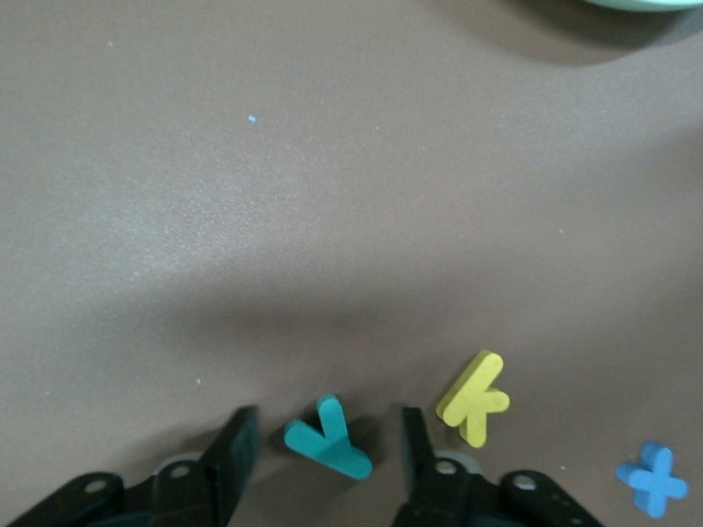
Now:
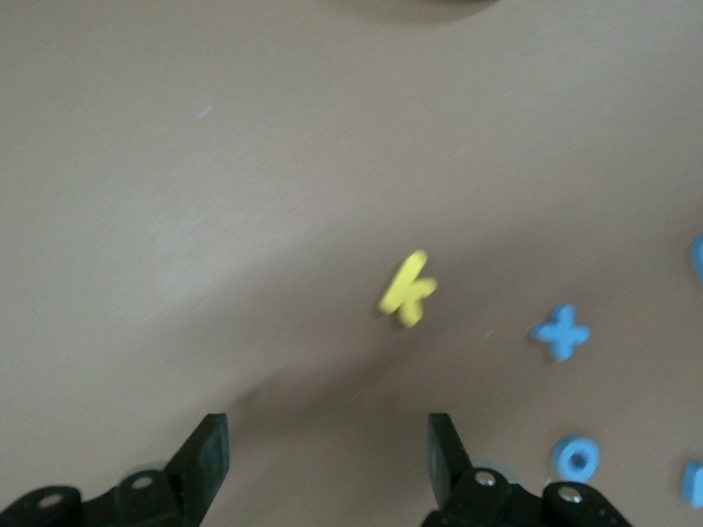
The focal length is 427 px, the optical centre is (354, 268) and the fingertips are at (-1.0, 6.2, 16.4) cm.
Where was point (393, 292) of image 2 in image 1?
[457, 399]
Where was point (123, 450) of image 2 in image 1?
out of view
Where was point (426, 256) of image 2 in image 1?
[502, 364]
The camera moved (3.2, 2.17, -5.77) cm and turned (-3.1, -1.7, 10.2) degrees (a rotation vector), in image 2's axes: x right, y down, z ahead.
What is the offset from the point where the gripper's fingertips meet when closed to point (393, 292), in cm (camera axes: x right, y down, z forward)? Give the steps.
Match in image 1: (457, 399)
Lens distortion: small
Corrected for the turn = (457, 399) rotated by (3.1, 1.7, -10.2) degrees = (488, 354)
Shift in x = 488 - 393 = 95 px
Pixels from centre = 488 - 354 = 134 px
Depth = (focal length * move right - pixels from centre * move ahead) / shift = (427 * 3.2 - 134 * (-5.77)) / 95 = (1366.4 - (-773.18)) / 95 = 2139.58 / 95 = 22.5 cm
Right of the camera = (x - centre x) * depth / focal length = (393 - 354) * 22.5 / 427 = 2.1 cm
Down from the camera = (y - centre y) * depth / focal length = (292 - 268) * 22.5 / 427 = 1.3 cm
Offset = (right, down, depth) - fingertips = (2.1, 1.3, 22.5) - (-1.0, 6.2, 16.4) = (3.1, -4.9, 6.1) cm
Is that point where the fingertips would close? no
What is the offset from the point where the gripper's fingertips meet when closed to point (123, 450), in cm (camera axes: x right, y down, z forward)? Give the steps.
Match in image 1: out of view, so can't triangulate
Estimated depth ≈ 20.6 cm
Right of the camera ≈ -11.3 cm
Down from the camera ≈ 8.9 cm
Offset = (right, down, depth) - fingertips = (-11.3, 8.9, 20.6) - (-1.0, 6.2, 16.4) = (-10.3, 2.7, 4.2) cm
Is that point where the fingertips would close? no
